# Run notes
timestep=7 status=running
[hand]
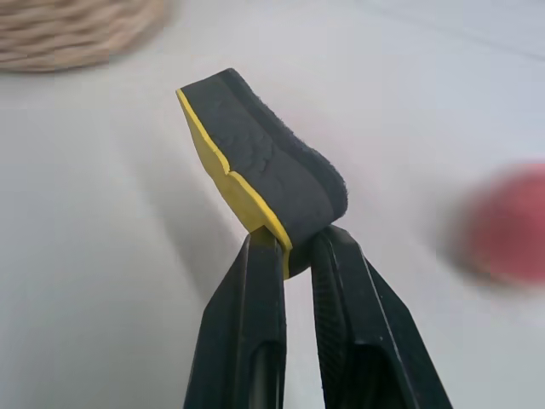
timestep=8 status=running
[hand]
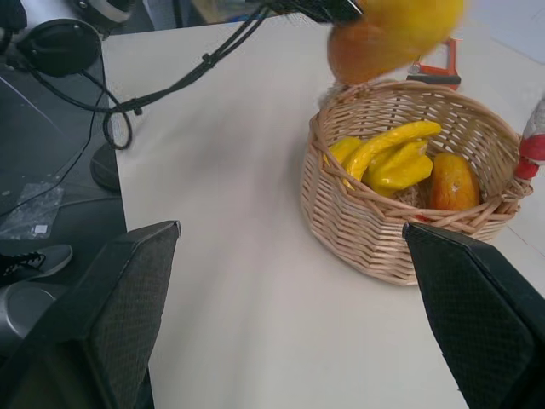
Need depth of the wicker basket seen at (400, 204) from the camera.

It's roughly 241 millimeters from the lens.

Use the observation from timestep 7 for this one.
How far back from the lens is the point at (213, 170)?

Around 114 millimeters.

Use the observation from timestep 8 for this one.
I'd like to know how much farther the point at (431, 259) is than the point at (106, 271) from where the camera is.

Close to 23 millimeters.

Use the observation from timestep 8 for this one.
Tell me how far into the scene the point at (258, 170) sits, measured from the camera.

The point at (258, 170) sits about 412 millimeters away.

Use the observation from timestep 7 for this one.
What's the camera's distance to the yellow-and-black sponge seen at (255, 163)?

Maybe 100 millimeters.

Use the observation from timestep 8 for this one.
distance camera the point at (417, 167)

The depth is 351 millimeters.

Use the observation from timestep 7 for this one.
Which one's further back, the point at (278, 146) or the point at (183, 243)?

The point at (183, 243) is farther.

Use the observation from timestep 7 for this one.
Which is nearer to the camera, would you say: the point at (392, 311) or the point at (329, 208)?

The point at (392, 311), I think.

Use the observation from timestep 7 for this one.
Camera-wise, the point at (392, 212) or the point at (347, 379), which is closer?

The nearer one is the point at (347, 379).

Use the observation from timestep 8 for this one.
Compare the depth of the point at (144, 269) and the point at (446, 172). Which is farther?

The point at (446, 172).

